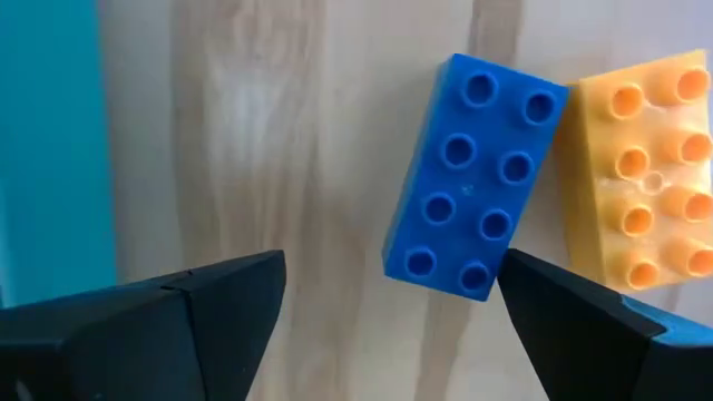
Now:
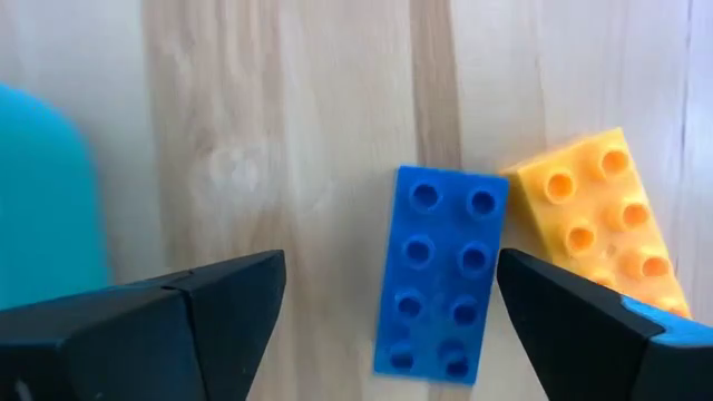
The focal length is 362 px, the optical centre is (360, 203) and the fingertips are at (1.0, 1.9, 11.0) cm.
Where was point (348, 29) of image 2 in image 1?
out of view
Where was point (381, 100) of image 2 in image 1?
out of view
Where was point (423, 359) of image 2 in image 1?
[441, 268]
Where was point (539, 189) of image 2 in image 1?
[602, 103]
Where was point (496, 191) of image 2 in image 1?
[556, 96]
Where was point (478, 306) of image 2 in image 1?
[511, 218]
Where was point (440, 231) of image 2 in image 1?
[486, 132]
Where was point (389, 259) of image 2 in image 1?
[423, 157]
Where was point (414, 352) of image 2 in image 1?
[436, 257]
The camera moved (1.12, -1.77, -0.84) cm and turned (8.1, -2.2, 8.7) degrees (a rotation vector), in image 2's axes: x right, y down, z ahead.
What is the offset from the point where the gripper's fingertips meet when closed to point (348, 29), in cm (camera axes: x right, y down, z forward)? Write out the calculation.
Same point in image 1: out of view, so can't triangulate
Estimated depth: about 11.9 cm
Right of the camera = (x - centre x) * depth / focal length = (348 - 360) * 11.9 / 362 = -0.4 cm
Down from the camera = (y - centre y) * depth / focal length = (29 - 203) * 11.9 / 362 = -5.7 cm
From the fingertips = (right, down, depth) - fingertips = (-0.4, -5.7, 11.9) - (1.0, 1.9, 11.0) = (-1.4, -7.6, 0.9) cm
Between the fingers? no
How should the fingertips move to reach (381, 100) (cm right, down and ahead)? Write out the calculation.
Same point in image 1: out of view, so can't triangulate
Estimated depth: about 12.1 cm
Right of the camera = (x - centre x) * depth / focal length = (381 - 360) * 12.1 / 362 = 0.7 cm
Down from the camera = (y - centre y) * depth / focal length = (100 - 203) * 12.1 / 362 = -3.4 cm
From the fingertips = (right, down, depth) - fingertips = (0.7, -3.4, 12.1) - (1.0, 1.9, 11.0) = (-0.3, -5.3, 1.1) cm
Between the fingers? no
